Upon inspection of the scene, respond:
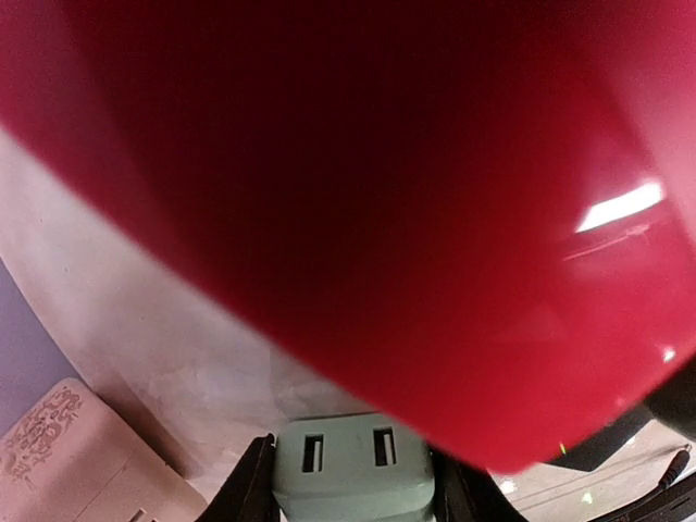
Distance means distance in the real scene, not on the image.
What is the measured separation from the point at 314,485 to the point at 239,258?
5.4 cm

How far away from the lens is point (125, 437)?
9.2cm

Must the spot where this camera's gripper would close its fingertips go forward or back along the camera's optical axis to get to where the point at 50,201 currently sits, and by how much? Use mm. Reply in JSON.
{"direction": "back", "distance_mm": 20}

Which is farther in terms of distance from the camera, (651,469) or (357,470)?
(651,469)

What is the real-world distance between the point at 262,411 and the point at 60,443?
0.061 meters

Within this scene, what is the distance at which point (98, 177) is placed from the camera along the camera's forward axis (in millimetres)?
72

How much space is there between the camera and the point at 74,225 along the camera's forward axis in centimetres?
7.7

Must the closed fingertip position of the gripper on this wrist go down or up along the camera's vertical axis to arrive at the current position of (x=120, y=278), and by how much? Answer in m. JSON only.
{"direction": "up", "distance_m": 0.046}

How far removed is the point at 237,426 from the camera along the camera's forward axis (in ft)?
0.346

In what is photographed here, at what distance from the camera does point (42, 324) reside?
92mm

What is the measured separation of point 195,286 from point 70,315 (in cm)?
4.6

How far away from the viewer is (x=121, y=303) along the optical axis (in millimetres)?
87

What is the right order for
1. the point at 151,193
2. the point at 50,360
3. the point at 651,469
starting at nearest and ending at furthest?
the point at 151,193 → the point at 50,360 → the point at 651,469

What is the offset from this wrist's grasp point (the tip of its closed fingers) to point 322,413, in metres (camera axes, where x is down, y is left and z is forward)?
(-0.008, 0.009, 0.007)

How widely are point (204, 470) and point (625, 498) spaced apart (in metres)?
0.207

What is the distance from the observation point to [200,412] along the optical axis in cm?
10.3

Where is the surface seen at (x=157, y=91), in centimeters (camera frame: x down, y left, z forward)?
(-3.4, 3.9, 6.6)

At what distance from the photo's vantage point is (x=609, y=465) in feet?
0.395

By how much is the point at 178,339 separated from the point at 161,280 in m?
0.018

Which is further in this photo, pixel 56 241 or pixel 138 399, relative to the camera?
pixel 138 399

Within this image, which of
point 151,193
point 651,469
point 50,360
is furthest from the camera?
point 651,469

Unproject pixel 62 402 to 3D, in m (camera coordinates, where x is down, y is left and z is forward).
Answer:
(0.044, 0.090, 0.092)

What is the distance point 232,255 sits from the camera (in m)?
0.080

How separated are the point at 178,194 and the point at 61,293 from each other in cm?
5.1

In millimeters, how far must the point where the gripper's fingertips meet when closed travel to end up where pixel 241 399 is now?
34

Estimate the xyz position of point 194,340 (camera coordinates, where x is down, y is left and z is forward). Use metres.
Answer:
(0.020, 0.039, 0.091)

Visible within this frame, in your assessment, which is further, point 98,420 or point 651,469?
point 651,469
